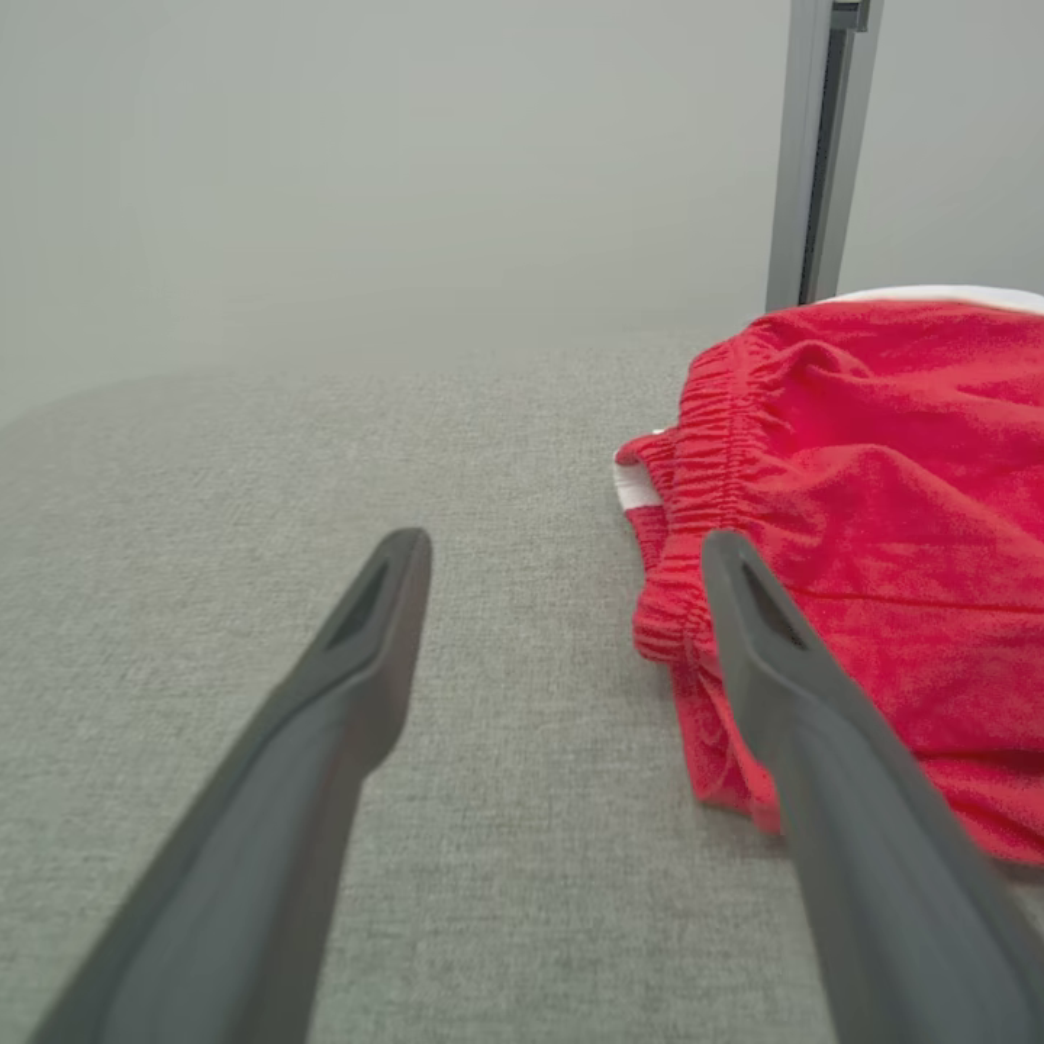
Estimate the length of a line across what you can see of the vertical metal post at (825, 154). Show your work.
Physical size ≈ 6.6 cm
Edges: (778, 151), (856, 157)
Apparent size = √((856 − 778)² + (157 − 151)²) = 78 px
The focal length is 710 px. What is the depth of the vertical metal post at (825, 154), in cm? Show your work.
Depth = focal length × physical size ÷ apparent size = 710 × 6.6 ÷ 78 = 60.1 cm
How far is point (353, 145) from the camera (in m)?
0.58
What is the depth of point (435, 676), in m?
0.19
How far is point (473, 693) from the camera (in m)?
0.19
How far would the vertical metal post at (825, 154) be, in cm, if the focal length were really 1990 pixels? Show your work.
Depth = focal length × physical size ÷ apparent size = 1990 × 6.6 ÷ 78 = 168.4 cm
